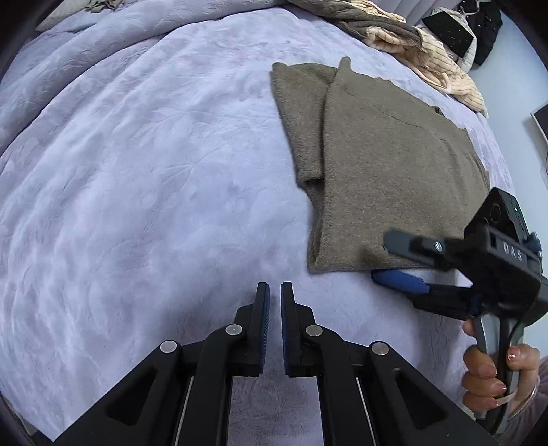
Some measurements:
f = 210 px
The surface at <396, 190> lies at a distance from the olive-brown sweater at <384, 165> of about 3.2 cm.
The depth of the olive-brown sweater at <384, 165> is 21.3 cm.
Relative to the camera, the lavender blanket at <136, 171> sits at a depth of 15.4 cm.
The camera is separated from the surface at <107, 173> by 14.7 cm.
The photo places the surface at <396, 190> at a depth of 20.5 cm.
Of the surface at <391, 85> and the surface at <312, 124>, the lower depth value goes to the surface at <312, 124>.
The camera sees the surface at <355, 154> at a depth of 20.8 cm.
